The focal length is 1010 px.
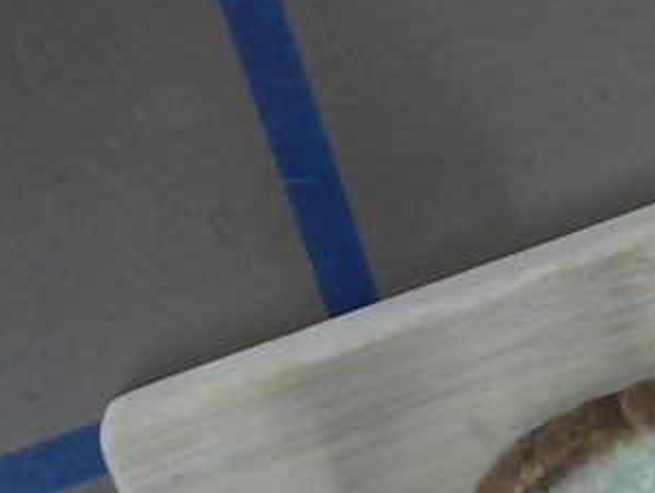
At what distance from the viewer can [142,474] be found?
171 millimetres

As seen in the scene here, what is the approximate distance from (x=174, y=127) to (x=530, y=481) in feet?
0.280

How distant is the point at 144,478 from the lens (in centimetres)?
17.1

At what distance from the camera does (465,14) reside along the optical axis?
179 mm

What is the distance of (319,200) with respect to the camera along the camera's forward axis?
18.1 cm

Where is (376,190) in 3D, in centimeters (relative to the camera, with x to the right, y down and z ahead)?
(0.9, -1.0, 18.2)

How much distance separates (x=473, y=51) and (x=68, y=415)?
0.097 metres

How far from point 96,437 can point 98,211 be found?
0.134ft

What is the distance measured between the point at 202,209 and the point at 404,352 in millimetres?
43

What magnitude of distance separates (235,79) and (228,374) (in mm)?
50

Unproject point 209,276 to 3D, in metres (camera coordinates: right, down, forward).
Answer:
(-0.021, 0.006, 0.182)

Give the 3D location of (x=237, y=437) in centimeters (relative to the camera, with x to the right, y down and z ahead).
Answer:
(-1.5, 3.2, 17.1)

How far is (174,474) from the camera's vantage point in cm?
17.1

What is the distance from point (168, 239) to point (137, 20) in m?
0.037

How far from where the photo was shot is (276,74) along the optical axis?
0.582ft

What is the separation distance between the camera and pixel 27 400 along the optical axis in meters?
0.182

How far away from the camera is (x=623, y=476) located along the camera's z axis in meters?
0.166

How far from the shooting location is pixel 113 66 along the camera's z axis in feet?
0.572
